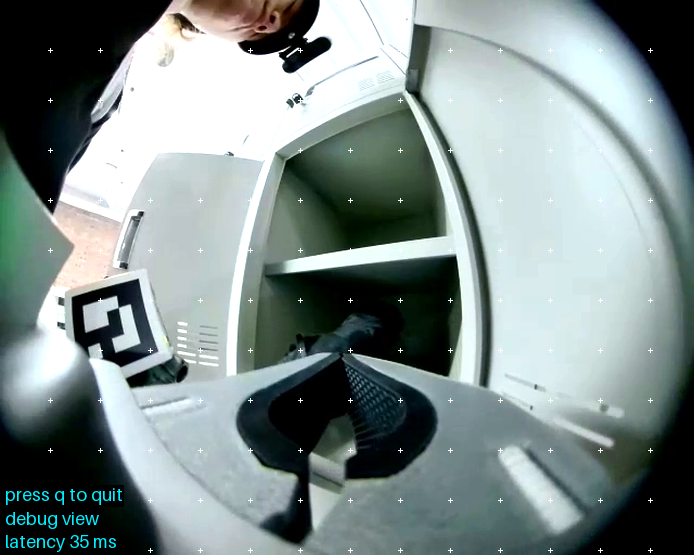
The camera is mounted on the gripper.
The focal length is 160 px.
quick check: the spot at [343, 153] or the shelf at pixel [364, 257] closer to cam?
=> the shelf at pixel [364, 257]
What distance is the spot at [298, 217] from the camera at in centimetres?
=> 31.7 cm
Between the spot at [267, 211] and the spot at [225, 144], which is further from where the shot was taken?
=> the spot at [225, 144]
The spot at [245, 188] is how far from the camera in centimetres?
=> 24.4 cm
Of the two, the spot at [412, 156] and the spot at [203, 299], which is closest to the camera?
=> the spot at [203, 299]
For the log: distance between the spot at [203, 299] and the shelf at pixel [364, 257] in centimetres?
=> 23.7 cm
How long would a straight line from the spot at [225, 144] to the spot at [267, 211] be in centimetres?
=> 230.4 cm
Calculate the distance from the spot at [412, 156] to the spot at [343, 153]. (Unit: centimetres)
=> 13.6 cm
